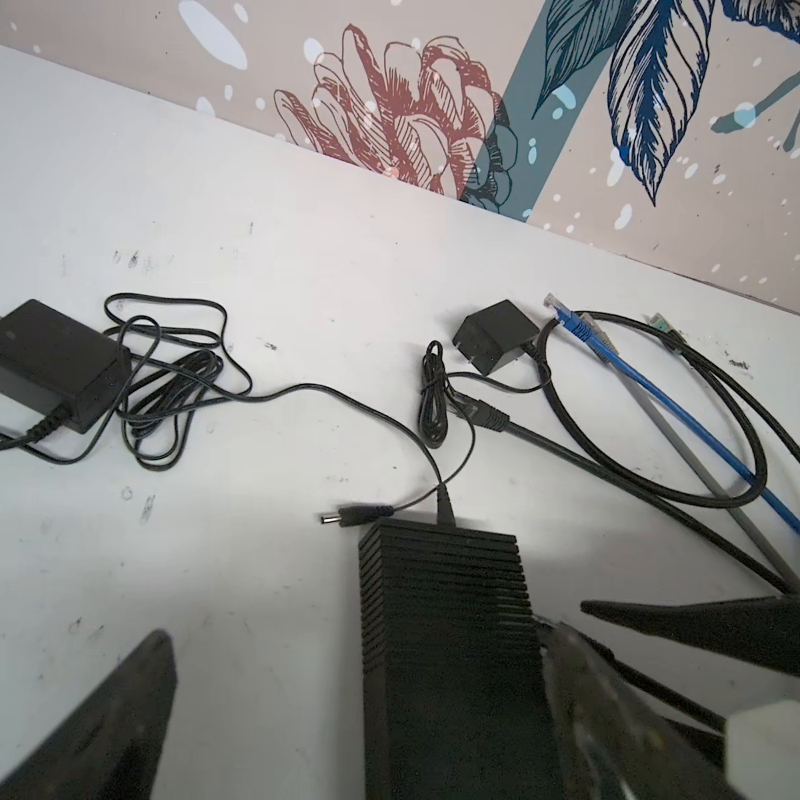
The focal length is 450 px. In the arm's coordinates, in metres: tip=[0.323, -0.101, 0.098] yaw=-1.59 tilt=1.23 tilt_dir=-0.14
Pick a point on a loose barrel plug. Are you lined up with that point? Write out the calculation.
Loose barrel plug: at (347, 519)
Going straight down, the gripper lands at: (274, 723)
Offset right in the image ≈ 0.025 m
Offset up in the image ≈ 0.072 m
Image right, in the arm's axes = (cos(yaw), sin(yaw)) = (cos(-1.59), sin(-1.59)) = (-0.019, -1.000)
Image up, in the arm's axes = (-sin(yaw), cos(yaw)) = (1.000, -0.019)
Move = offset right × image right + offset up × image up = 0.025 × (-0.019, -1.000) + 0.072 × (1.000, -0.019) = (0.072, -0.026) m
Goal = tip + move = (0.323, -0.101) + (0.072, -0.026) = (0.395, -0.127) m
Length of the move = √(0.072² + (-0.026)²) = 0.077 m
Lined up (within 0.02 m)? 0.077 ≥ 0.02, so no
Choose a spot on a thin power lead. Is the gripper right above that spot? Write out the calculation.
Thin power lead: at (443, 502)
Going straight down, the gripper lands at: (274, 723)
Offset right in the image ≈ 0.069 m
Offset up in the image ≈ 0.081 m
Image right, in the arm's axes = (cos(yaw), sin(yaw)) = (cos(-1.59), sin(-1.59)) = (-0.019, -1.000)
Image up, in the arm's axes = (-sin(yaw), cos(yaw)) = (1.000, -0.019)
Move = offset right × image right + offset up × image up = 0.069 × (-0.019, -1.000) + 0.081 × (1.000, -0.019) = (0.080, -0.071) m
Goal = tip + move = (0.323, -0.101) + (0.080, -0.071) = (0.403, -0.172) m
Length of the move = √(0.080² + (-0.071)²) = 0.107 m
Lined up (within 0.02 m)? 0.107 ≥ 0.02, so no
